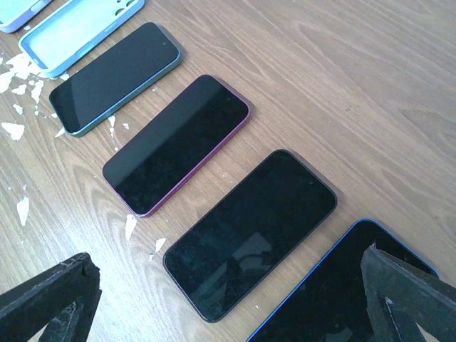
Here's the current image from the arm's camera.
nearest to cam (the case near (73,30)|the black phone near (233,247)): the black phone
